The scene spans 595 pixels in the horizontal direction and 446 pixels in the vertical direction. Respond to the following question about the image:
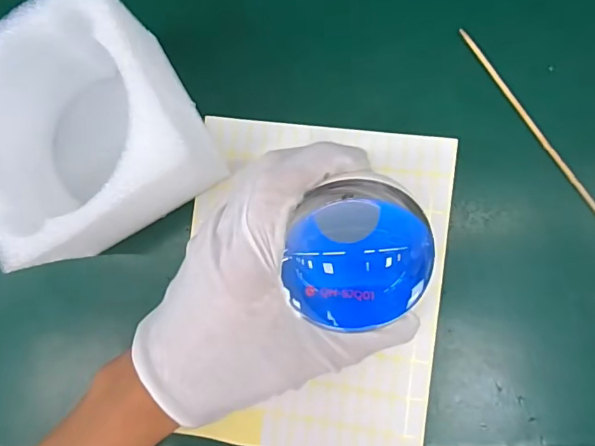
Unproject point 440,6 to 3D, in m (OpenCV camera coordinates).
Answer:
(0.082, -0.125, 0.279)

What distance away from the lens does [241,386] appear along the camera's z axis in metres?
0.230

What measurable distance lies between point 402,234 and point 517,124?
11.4cm

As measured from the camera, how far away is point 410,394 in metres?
0.280

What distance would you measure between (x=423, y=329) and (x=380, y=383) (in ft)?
0.129

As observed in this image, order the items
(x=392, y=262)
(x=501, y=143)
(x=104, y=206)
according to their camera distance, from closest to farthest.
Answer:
(x=104, y=206) < (x=392, y=262) < (x=501, y=143)

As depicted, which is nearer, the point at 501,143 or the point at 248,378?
the point at 248,378

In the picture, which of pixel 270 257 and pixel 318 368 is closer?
pixel 270 257

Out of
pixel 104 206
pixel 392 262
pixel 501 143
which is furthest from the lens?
pixel 501 143

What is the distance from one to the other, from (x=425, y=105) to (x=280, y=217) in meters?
0.128

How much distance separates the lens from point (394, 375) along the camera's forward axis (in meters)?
0.280

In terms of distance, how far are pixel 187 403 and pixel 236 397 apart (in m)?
0.024

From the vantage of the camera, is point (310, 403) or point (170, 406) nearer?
point (170, 406)

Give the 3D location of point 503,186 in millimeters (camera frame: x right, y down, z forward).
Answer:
(116, -21, 280)

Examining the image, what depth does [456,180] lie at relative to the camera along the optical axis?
0.280 meters

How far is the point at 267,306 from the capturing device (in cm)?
21.6

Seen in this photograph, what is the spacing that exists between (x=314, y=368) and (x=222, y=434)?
8.9 centimetres

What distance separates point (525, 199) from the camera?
0.279m

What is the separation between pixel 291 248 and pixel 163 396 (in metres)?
0.098

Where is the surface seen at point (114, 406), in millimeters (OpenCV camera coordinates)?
(-93, 93, 240)

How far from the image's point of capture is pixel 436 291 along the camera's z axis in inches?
10.97

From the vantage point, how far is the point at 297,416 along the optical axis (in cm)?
28.4

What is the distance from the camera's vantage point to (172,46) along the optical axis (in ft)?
0.930
